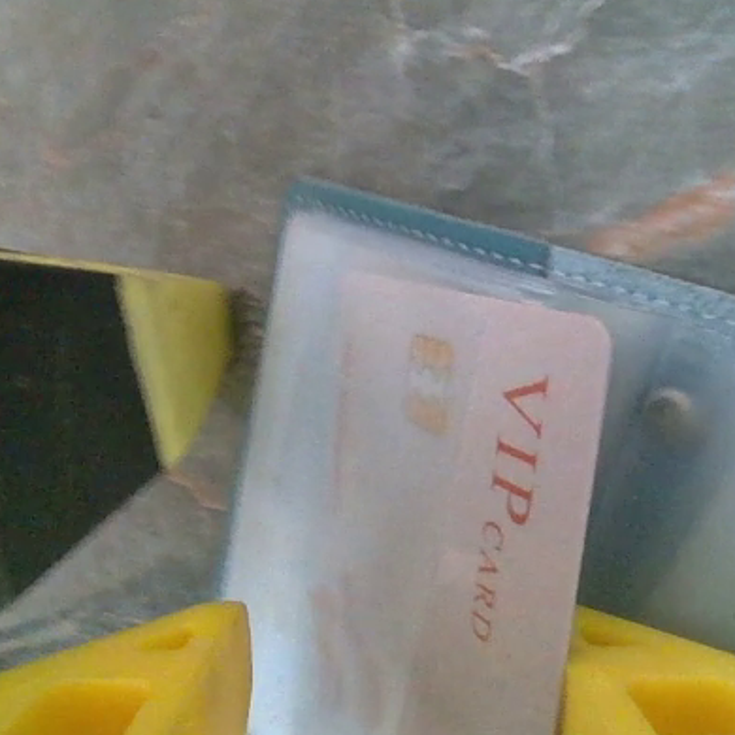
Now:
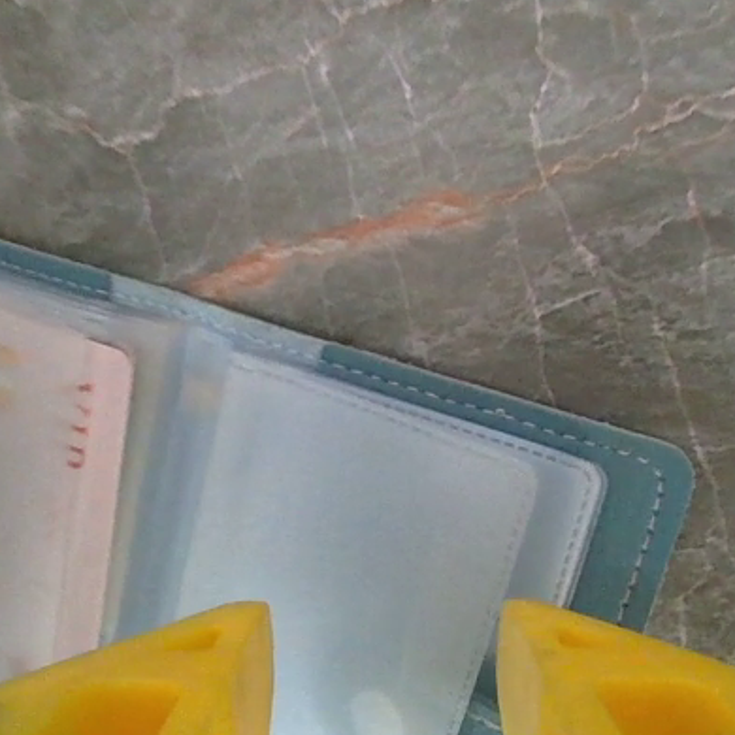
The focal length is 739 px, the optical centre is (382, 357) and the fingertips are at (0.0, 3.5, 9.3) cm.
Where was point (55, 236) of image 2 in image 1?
[432, 183]
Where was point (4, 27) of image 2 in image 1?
out of view
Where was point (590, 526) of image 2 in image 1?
out of view
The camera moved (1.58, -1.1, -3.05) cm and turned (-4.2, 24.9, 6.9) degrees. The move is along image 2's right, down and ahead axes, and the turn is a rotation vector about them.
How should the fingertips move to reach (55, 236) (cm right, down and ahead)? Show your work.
Match in image 1: (432, 183)
Lens distortion: small
Corrected for the turn = (432, 183) rotated by (4.2, -24.9, -6.9) degrees = (68, 124)
Shift in y = 124 - 236 = -112 px
Pixels from centre = 124 - 357 = -233 px
Depth = (focal length × move down - pixels from centre × move ahead) / shift = (739 × (-1.1) - (-233) × (-3.05)) / (-112) = (-812.9 - 710.65) / (-112) = -1523.55 / (-112) = 13.6 cm
Right of the camera = (x - centre x) × depth / focal length = (55 - 382) × 13.6 / 739 = -6.0 cm
Down from the camera = (y - centre y) × depth / focal length = (236 - 357) × 13.6 / 739 = -2.2 cm
Offset = (right, down, depth) - fingertips = (-6.0, -2.2, 13.6) - (0.0, 3.5, 9.3) = (-6.0, -5.7, 4.3) cm
If I closed now, would that point be between the fingertips? no
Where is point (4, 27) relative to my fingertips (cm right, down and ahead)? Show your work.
Match in image 1: out of view, so can't triangulate
Depth ≈ 13.4 cm
Right of the camera = (x - centre x) × depth / focal length = (4 - 382) × 13.4 / 739 = -6.9 cm
Down from the camera = (y - centre y) × depth / focal length = (27 - 357) × 13.4 / 739 = -6.0 cm
Offset = (right, down, depth) - fingertips = (-6.9, -6.0, 13.4) - (0.0, 3.5, 9.3) = (-6.9, -9.5, 4.1) cm
If I closed now, would that point be between the fingertips? no
